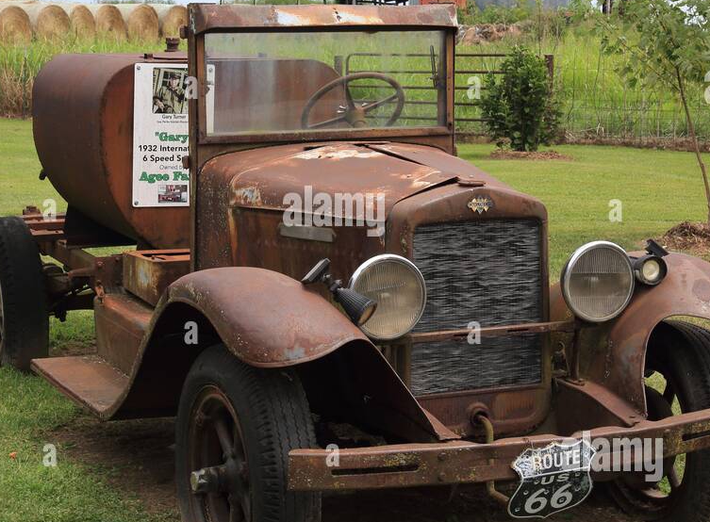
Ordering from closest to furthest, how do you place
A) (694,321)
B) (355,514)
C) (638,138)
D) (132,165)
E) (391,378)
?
(391,378)
(355,514)
(132,165)
(694,321)
(638,138)

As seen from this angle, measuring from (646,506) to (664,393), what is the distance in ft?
1.77

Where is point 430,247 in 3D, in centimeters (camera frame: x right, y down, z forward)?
(29, -5, 481)

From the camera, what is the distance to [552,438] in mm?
4401

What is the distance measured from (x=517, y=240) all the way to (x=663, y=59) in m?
8.08

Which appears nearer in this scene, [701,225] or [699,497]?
[699,497]

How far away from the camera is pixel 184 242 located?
272 inches

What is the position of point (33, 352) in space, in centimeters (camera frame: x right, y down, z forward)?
(-190, 54, 750)

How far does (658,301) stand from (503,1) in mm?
34464

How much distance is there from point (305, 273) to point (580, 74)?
72.4ft

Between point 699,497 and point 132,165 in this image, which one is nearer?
point 699,497

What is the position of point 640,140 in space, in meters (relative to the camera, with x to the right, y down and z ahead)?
(5.30, -2.23, 23.69)

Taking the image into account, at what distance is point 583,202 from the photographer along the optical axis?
1538 cm

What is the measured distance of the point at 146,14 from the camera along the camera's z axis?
36841 millimetres

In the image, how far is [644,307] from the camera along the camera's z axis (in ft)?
16.6

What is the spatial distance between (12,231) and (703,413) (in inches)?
177

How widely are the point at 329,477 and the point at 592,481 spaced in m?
1.04

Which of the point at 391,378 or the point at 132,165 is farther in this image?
the point at 132,165

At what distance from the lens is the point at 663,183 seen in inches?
699

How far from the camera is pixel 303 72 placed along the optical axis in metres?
5.84

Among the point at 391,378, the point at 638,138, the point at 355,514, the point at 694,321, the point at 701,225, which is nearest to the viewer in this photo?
the point at 391,378

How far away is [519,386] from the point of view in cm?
508

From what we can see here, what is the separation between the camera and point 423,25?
19.4ft
